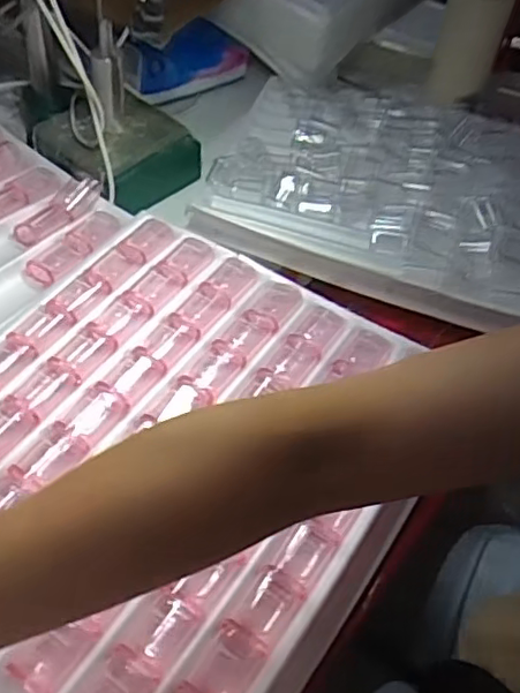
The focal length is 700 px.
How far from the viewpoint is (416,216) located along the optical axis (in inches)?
25.70

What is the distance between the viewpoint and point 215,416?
0.298 metres

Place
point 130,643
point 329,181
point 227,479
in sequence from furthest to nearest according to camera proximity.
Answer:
point 329,181
point 130,643
point 227,479

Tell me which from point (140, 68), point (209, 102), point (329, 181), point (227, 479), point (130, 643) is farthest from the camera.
point (209, 102)

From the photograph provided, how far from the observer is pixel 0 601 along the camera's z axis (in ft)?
0.813

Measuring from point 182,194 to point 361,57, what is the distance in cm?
28.5

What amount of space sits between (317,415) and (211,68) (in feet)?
2.075

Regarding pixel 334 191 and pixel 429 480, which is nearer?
pixel 429 480

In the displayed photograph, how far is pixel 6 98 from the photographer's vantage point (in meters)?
0.781

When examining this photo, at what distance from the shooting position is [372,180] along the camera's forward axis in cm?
68.5

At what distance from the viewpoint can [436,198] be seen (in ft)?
2.205

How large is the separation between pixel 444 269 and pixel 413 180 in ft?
0.395

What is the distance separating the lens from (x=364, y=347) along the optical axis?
54.8 cm

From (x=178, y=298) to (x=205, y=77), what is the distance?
38.2 centimetres

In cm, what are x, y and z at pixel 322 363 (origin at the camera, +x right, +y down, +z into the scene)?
(4.7, 1.4, 53.3)

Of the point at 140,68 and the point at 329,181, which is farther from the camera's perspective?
the point at 140,68

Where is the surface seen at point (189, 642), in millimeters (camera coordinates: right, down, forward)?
(-40, 171, 388)

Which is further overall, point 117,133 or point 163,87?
point 163,87

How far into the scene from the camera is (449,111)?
0.781 m

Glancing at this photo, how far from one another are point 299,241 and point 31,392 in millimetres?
269

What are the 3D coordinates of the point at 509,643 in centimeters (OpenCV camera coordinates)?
(15.5, 18.6, 43.4)

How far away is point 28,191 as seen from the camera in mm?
644

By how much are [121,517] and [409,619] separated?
34.2 centimetres
